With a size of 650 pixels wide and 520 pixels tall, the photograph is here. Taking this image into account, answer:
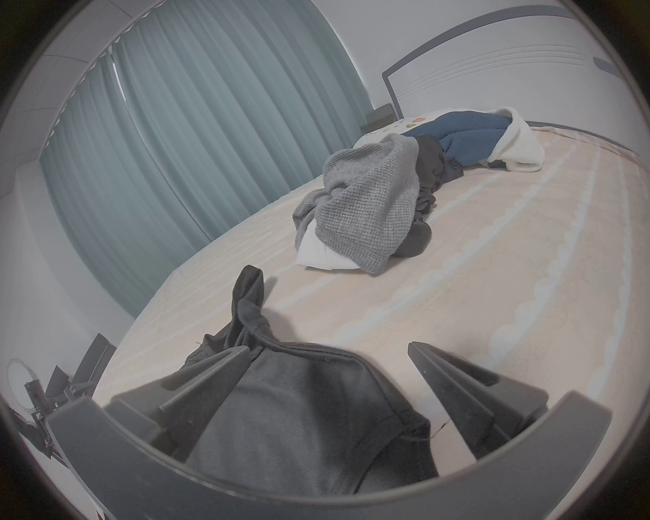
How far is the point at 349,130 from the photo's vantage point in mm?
1227

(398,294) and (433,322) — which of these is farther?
(398,294)

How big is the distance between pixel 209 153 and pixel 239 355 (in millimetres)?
1487

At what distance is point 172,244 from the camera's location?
1237 mm

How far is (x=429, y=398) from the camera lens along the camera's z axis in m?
0.074

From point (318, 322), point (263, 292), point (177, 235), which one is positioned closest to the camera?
point (318, 322)

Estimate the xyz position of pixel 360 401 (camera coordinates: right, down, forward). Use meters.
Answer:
(0.022, 0.085, 0.087)

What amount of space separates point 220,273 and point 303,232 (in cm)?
29.4

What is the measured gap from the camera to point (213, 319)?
9.72 inches

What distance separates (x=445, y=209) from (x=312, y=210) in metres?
0.196

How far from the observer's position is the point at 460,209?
0.614 ft

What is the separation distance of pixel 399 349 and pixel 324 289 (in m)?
0.102

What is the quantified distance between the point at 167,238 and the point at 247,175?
2.977 ft

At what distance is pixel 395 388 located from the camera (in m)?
0.088

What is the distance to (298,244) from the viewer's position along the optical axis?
0.888 ft

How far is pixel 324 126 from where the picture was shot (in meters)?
1.146

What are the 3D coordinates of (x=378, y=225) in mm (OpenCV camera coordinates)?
(49, -31, 150)

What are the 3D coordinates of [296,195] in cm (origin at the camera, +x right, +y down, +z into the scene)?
(-12.6, -29.4, 76.3)

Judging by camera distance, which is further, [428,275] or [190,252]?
[190,252]

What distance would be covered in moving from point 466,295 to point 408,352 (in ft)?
0.215

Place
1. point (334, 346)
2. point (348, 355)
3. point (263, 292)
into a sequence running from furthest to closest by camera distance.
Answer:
point (263, 292) > point (334, 346) > point (348, 355)

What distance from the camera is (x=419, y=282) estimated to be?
14.1 centimetres
